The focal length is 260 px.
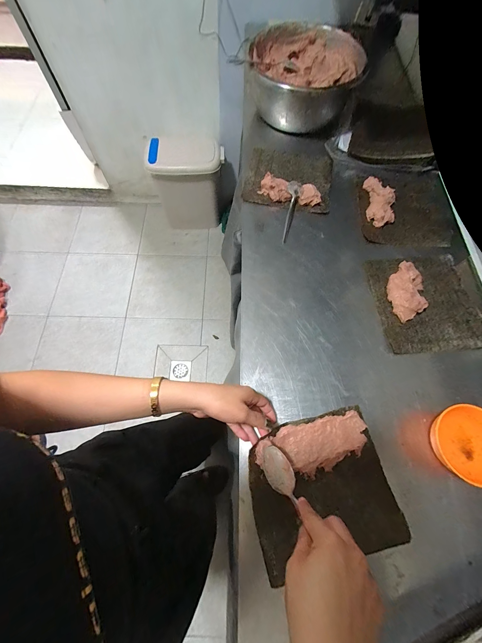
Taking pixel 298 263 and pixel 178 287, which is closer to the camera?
pixel 298 263

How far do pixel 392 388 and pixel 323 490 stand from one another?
0.666 feet

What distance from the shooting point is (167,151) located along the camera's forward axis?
1435 millimetres

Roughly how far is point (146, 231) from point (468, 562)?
1.756 m

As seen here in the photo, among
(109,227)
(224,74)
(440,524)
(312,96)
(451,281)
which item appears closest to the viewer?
(440,524)

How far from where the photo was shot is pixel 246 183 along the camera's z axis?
0.632m

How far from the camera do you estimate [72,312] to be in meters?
1.405

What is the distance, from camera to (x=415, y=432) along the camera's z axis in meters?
0.427

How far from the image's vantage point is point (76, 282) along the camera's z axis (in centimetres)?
151.2

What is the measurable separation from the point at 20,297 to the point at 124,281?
549mm

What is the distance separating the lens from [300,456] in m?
0.397

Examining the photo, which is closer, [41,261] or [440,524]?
[440,524]

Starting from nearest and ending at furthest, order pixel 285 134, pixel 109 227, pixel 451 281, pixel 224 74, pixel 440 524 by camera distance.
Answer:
pixel 440 524
pixel 451 281
pixel 285 134
pixel 224 74
pixel 109 227

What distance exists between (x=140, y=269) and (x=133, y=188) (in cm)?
51.5

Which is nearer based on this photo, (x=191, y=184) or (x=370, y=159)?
(x=370, y=159)

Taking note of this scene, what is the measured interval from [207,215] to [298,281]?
1253 mm

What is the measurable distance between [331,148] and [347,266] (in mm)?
335

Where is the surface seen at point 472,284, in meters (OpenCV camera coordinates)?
(0.463, -0.073, 0.529)

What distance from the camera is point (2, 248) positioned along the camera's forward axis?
1.555 meters

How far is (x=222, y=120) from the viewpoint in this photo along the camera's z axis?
1.249 meters

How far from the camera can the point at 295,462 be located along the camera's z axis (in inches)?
15.49

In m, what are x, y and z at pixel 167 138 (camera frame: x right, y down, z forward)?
(-0.382, -0.954, 1.383)

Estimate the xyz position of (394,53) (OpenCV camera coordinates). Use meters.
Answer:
(0.512, -0.893, 0.883)
